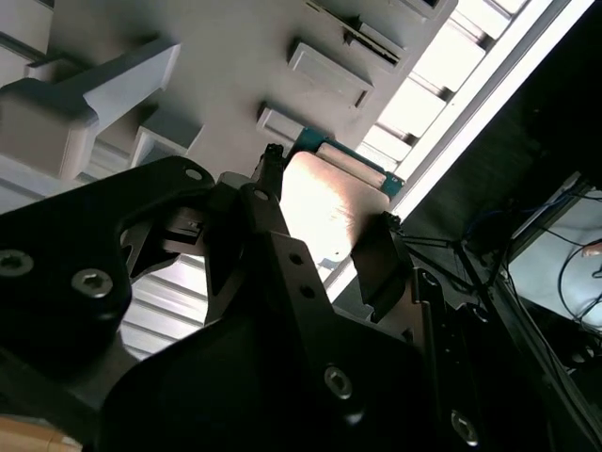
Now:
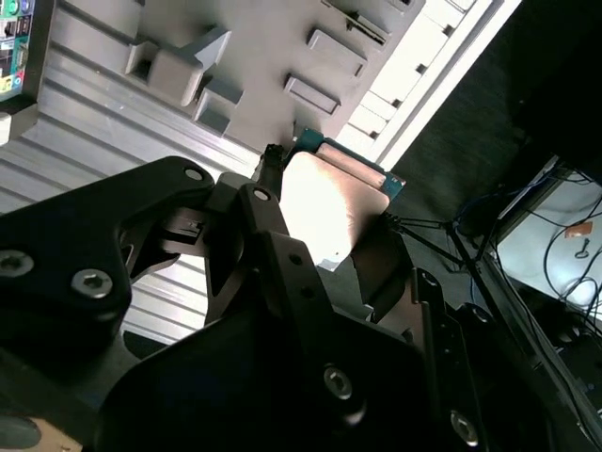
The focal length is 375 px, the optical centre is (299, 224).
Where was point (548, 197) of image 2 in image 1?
[565, 214]
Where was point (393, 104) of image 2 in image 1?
[407, 140]
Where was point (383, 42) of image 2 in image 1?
[396, 61]
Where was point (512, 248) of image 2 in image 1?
[524, 267]
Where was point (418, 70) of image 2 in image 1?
[441, 96]
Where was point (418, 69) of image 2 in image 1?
[441, 95]
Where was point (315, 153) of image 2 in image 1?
moved
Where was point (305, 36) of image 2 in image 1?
[285, 51]
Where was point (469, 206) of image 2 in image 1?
[478, 222]
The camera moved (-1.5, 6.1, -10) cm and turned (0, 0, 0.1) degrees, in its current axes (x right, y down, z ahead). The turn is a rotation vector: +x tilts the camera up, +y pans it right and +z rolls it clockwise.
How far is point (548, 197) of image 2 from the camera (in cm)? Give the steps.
Match in image 1: (565, 214)
Lens distortion: small
Without the rotation = (565, 214) rotated by (0, 0, -0.1) degrees = (565, 214)
Shift in x = 565 - 548 = 17 px
Pixels from centre = 565 - 299 = 266 px
Depth = (focal length * move right - pixels from centre * move ahead) / shift = (375 * (-1.5) - 266 * (-10)) / 17 = (-562.5 - (-2660)) / 17 = 2097.5 / 17 = 123.4 cm
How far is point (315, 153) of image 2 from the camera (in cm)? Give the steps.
Match in image 1: it moved, so can't triangulate
Depth by eye: about 13.3 cm
